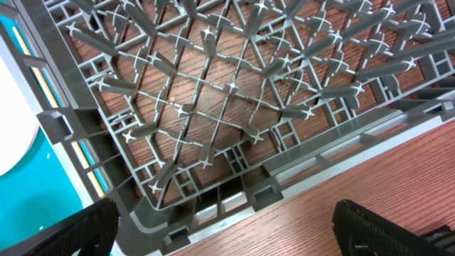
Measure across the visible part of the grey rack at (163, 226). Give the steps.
Physical size ≈ 35.1 cm
Opposite edges: (42, 127), (434, 127)
Size in pixels = 434 - 42 = 392 px
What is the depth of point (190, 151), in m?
0.295
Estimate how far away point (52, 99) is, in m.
0.217
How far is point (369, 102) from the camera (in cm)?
30.2
